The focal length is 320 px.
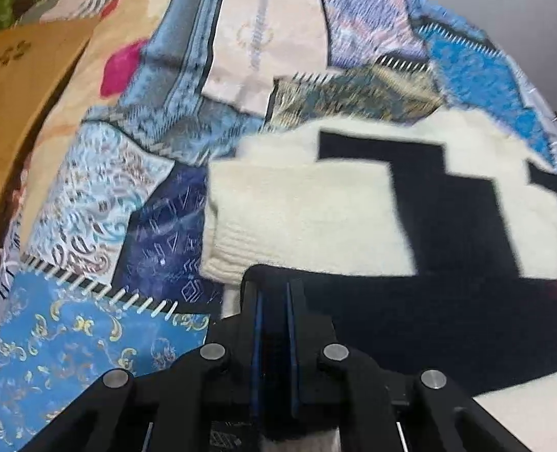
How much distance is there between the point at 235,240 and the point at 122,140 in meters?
0.172

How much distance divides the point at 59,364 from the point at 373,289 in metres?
0.203

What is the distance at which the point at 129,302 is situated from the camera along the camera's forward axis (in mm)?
192

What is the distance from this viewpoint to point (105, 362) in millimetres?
171

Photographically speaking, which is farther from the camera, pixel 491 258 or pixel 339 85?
pixel 339 85

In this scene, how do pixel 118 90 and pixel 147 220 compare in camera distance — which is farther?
pixel 118 90

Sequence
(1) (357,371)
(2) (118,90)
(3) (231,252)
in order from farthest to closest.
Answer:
(2) (118,90) → (3) (231,252) → (1) (357,371)

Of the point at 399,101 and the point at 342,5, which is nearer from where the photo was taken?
the point at 399,101

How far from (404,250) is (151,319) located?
166 millimetres

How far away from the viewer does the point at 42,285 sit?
0.170 m

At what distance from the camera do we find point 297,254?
16.0 centimetres

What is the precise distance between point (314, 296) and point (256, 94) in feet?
0.983

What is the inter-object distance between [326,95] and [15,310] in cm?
37.0

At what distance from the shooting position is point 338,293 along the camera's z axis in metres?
0.141

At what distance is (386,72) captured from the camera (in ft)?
1.215

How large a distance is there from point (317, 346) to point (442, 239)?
135 millimetres

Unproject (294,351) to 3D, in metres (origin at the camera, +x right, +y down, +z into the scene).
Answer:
(0.004, 0.035, 0.082)

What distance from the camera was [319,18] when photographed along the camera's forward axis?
0.416 meters

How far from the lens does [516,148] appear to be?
0.231 metres

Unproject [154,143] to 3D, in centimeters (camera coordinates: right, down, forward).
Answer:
(-11.8, -7.8, 27.5)

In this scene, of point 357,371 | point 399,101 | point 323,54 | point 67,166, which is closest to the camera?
point 357,371

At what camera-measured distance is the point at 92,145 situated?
23.0 cm

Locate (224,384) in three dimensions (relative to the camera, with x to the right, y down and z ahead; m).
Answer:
(-0.013, 0.040, 0.071)
